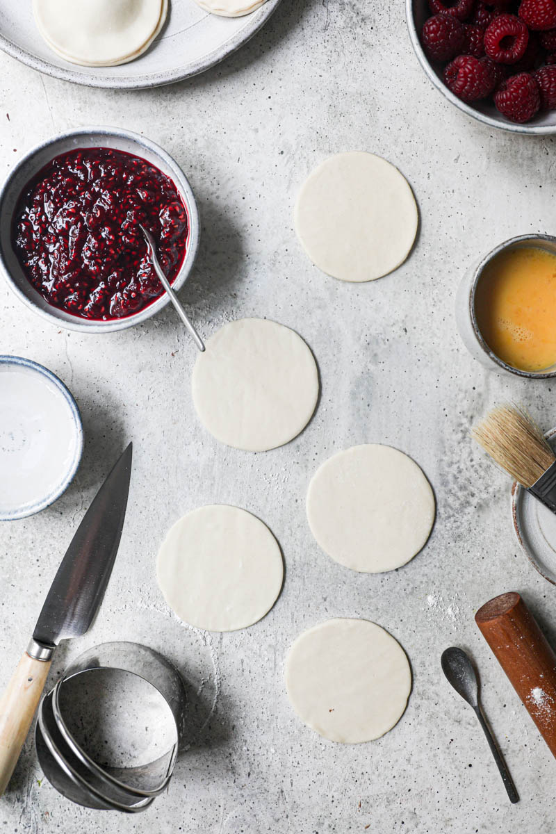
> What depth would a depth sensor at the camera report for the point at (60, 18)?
roughly 425 millimetres
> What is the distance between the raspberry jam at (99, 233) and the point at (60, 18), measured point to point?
roughly 128 millimetres
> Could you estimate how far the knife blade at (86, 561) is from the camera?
roughly 441 millimetres
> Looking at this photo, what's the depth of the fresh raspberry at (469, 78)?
roughly 414 millimetres
